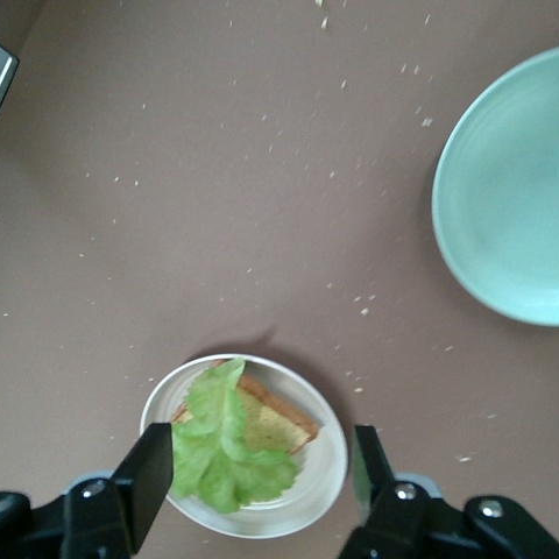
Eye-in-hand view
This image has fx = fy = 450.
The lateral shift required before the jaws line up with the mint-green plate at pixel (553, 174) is 207 millimeters right.
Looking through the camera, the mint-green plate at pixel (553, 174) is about 336 millimeters away.
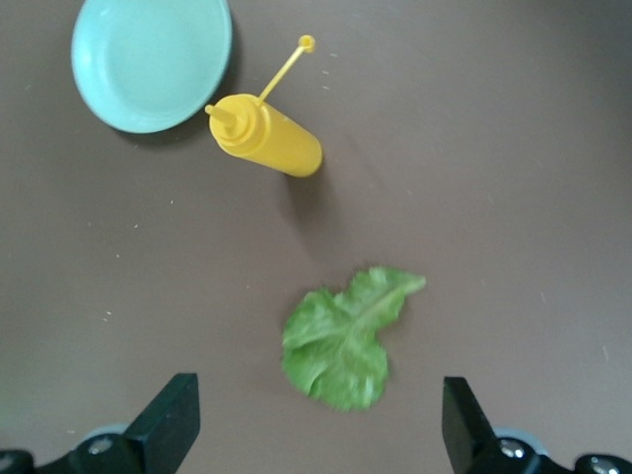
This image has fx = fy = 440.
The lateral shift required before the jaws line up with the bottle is 53 millimeters left.
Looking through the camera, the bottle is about 339 millimeters away.
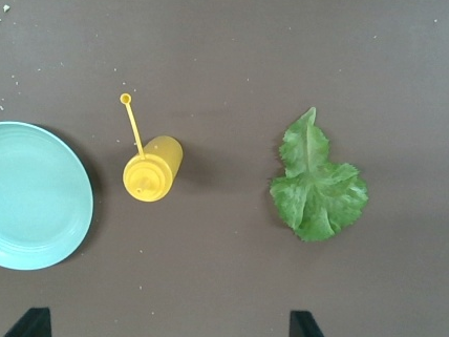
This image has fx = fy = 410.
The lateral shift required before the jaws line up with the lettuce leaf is 162 millimeters right.
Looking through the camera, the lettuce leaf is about 518 millimeters away.
